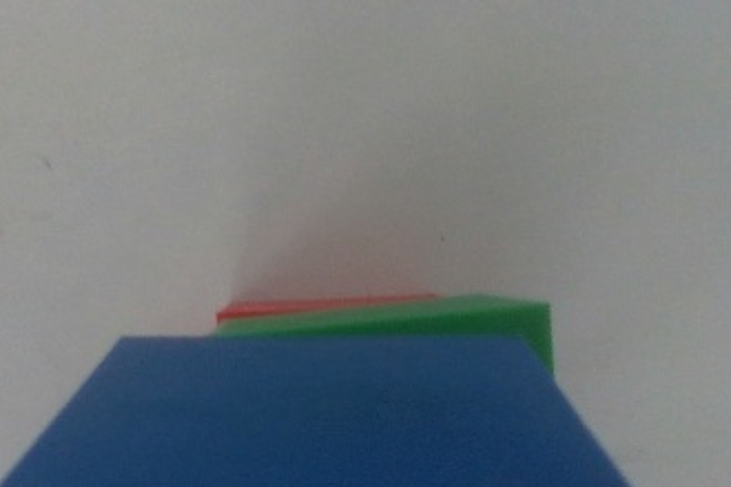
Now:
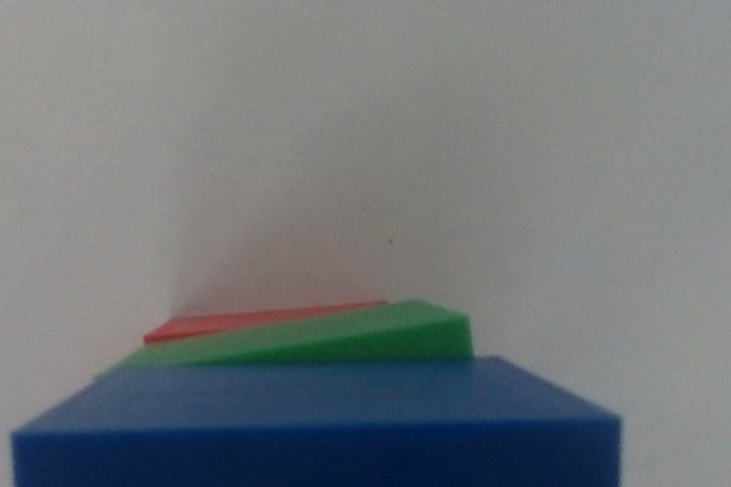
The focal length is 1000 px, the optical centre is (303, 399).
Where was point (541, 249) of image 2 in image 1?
[587, 250]
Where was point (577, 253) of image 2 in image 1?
[621, 256]
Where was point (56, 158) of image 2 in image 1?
[132, 145]
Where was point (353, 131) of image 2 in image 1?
[414, 131]
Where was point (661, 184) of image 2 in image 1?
[704, 194]
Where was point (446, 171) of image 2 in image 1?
[500, 173]
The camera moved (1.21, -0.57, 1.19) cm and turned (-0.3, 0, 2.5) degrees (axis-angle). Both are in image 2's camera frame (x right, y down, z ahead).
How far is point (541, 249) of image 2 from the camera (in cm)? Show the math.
Same point in image 1: (587, 250)
Lens distortion: small
Without the rotation = (587, 250) rotated by (0.3, 0, -2.5) degrees = (580, 232)
Disparity in x = 580 - 541 = 39 px
Pixels from centre = 580 - 303 = 277 px
Depth = (focal length * move right - pixels from centre * move ahead) / disparity = (1000 * 1.21 - 277 * 1.19) / 39 = (1210 - 329.63) / 39 = 880.37 / 39 = 22.6 cm
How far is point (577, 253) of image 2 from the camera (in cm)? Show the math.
Same point in image 1: (621, 256)
Lens distortion: small
Without the rotation = (621, 256) rotated by (0.3, 0, -2.5) degrees = (615, 237)
Disparity in x = 615 - 577 = 38 px
Pixels from centre = 615 - 303 = 312 px
Depth = (focal length * move right - pixels from centre * move ahead) / disparity = (1000 * 1.21 - 312 * 1.19) / 38 = (1210 - 371.28) / 38 = 838.72 / 38 = 22.1 cm
